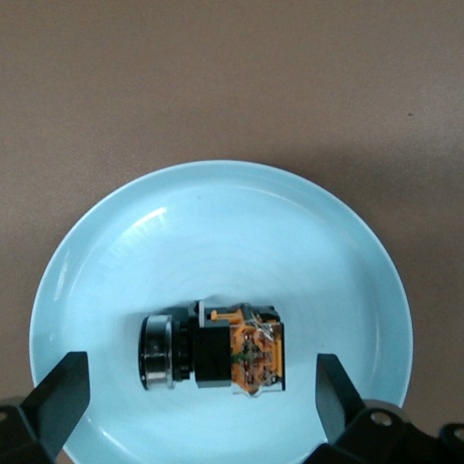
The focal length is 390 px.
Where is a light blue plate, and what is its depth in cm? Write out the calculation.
Location: (225, 232)
Endpoints: (33, 312), (408, 312)
Span in the image = 408 - 33 = 375 px
Real span ~ 18.0 cm
Distance from the camera = focal length * real span / span in the image = 390 * 18.0 / 375 = 18.7 cm
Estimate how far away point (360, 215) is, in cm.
20.1
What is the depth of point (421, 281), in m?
0.204
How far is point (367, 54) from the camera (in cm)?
19.1
